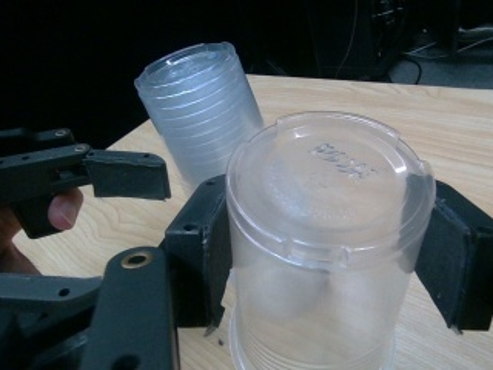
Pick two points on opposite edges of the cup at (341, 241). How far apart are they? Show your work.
Physical size: about 4.4 cm
Edges: (231, 241), (419, 241)
Size in the image = 419 - 231 = 188 px
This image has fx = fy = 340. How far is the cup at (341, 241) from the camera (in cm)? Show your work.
Depth = focal length * physical size / size in the image = 340 * 4.4 / 188 = 8.0 cm
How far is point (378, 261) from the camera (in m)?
0.072
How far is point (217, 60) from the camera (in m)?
0.150
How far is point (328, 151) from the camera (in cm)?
8.9
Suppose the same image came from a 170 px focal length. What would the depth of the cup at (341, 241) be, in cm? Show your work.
Depth = focal length * physical size / size in the image = 170 * 4.4 / 188 = 4.0 cm
